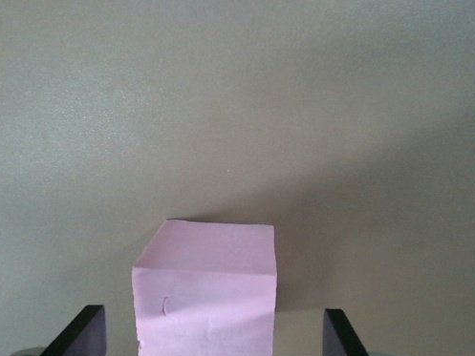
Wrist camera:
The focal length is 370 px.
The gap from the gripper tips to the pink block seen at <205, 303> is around 0.5 inches.
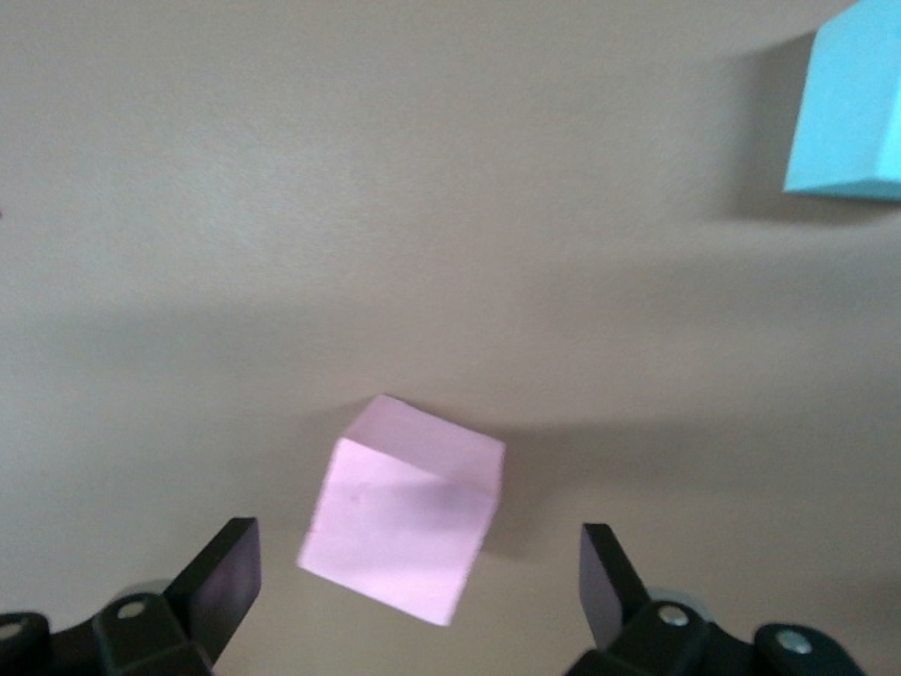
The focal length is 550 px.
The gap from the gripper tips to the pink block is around 1.6 inches.
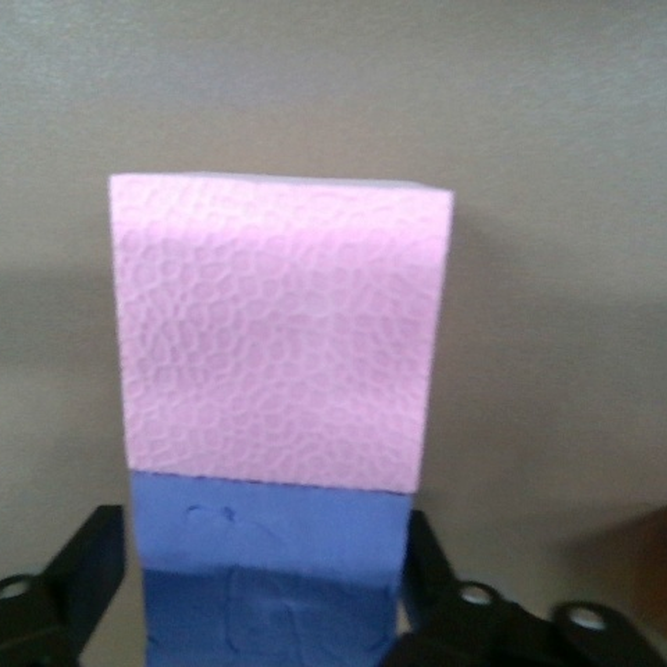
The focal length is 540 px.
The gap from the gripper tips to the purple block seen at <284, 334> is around 3.5 inches.
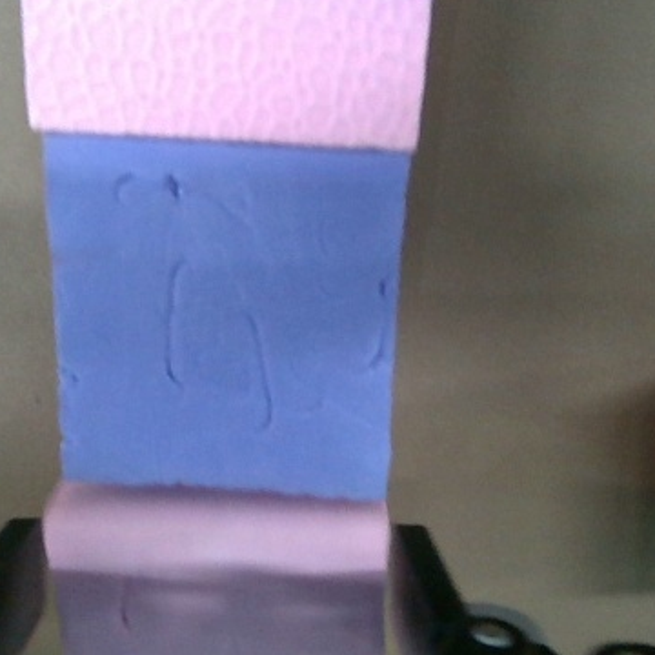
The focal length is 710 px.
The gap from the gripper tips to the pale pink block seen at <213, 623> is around 1.3 inches.
